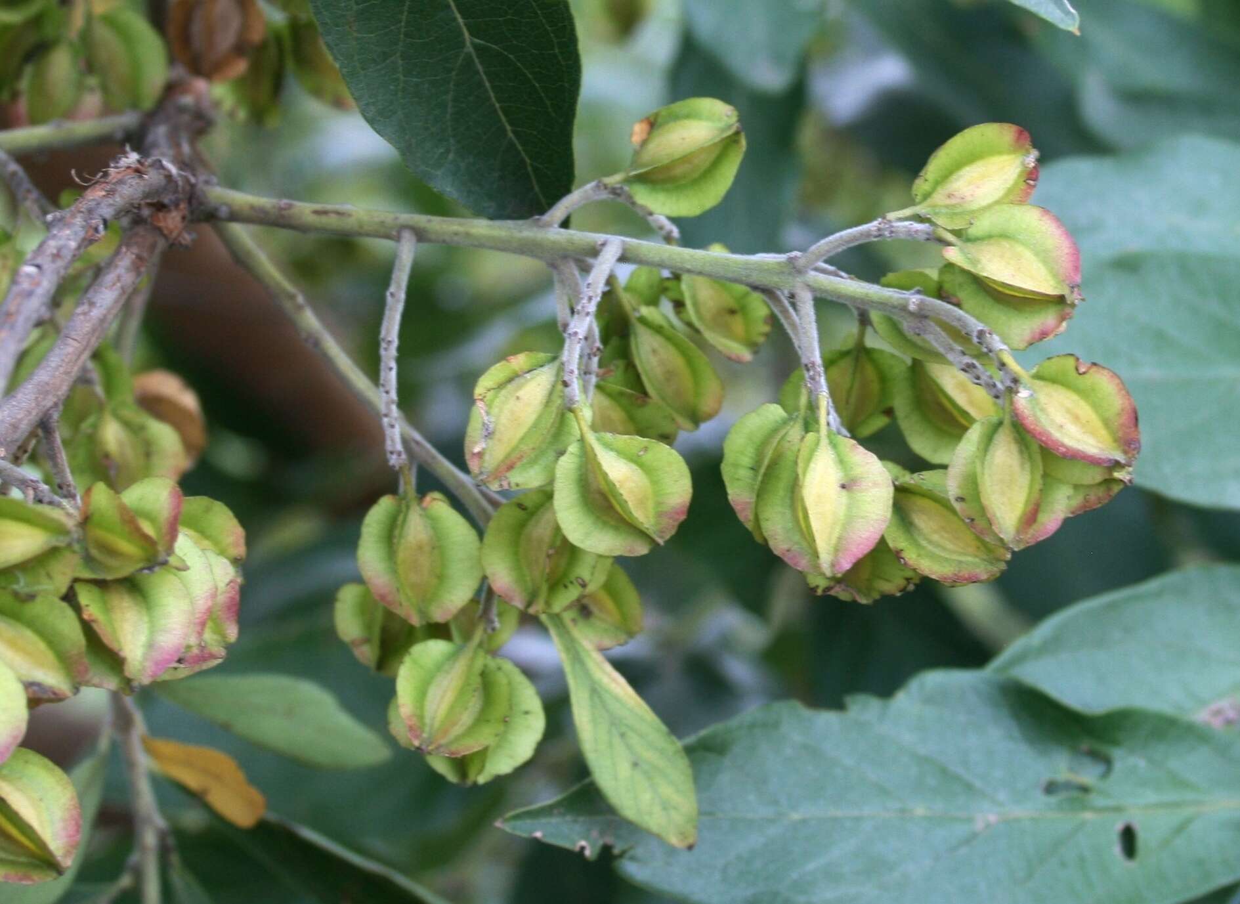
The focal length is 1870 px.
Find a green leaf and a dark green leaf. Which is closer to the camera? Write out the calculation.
Green leaf: pixel (626, 744), depth ≈ 24.3 cm
Dark green leaf: pixel (281, 717), depth ≈ 31.0 cm
Comparison: 24.3 < 31.0
Closer: green leaf
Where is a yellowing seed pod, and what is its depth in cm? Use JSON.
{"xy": [620, 492], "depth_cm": 22.4}
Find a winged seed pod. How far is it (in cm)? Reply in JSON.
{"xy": [822, 501], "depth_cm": 22.3}
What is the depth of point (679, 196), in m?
0.253
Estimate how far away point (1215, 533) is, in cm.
41.0
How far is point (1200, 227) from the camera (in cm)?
34.7
